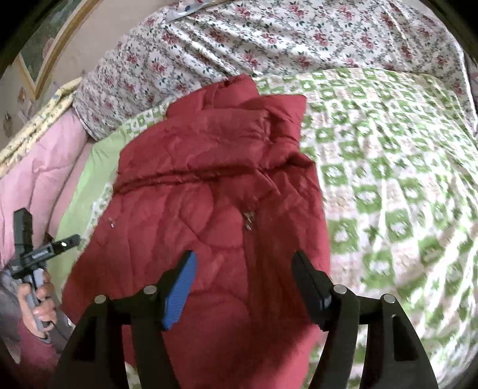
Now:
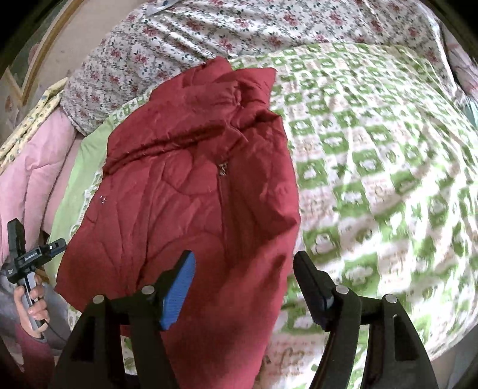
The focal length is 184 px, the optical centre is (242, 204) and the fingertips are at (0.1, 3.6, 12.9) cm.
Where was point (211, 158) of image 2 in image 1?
[236, 204]
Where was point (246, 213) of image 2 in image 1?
[275, 283]
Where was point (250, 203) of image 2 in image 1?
[279, 270]
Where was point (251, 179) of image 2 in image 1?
[282, 241]
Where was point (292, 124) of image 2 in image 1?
[325, 170]
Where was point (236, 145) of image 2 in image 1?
[266, 197]
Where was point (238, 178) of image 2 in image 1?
[267, 237]
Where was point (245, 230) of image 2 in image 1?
[273, 301]
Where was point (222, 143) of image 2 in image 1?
[250, 191]
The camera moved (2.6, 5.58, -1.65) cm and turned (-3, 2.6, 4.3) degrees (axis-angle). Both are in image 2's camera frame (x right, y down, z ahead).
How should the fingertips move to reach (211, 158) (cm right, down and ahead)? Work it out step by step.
In image 1: (236, 204)
Lens distortion: small
Corrected for the turn = (236, 204) rotated by (3, -2.6, -4.3) degrees = (227, 195)
Disparity in y = 195 − 158 = 37 px
Pixels from centre = 195 − 204 = -9 px
Depth = (focal length × move down − pixels from centre × move ahead) / disparity = (184 × 5.58 − (-9) × (-1.65)) / 37 = (1026.72 − 14.85) / 37 = 1011.87 / 37 = 27.3 cm
Right of the camera ≈ -4.8 cm
Down from the camera ≈ -7.0 cm
From the fingertips = (right, down, depth) − fingertips = (-4.8, -7.0, 27.3) − (0.1, 3.6, 12.9) = (-4.9, -10.6, 14.4) cm
Between the fingers? no
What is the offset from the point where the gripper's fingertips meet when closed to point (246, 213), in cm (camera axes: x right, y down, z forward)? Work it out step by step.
In image 1: (275, 283)
Lens distortion: too large to triangulate
Estimated depth ≈ 19.1 cm
Right of the camera = (x − centre x) × depth / focal length = (246 − 242) × 19.1 / 184 = 0.4 cm
Down from the camera = (y − centre y) × depth / focal length = (213 − 204) × 19.1 / 184 = 0.9 cm
From the fingertips = (right, down, depth) − fingertips = (0.4, 0.9, 19.1) − (0.1, 3.6, 12.9) = (0.3, -2.7, 6.2) cm
Between the fingers? no
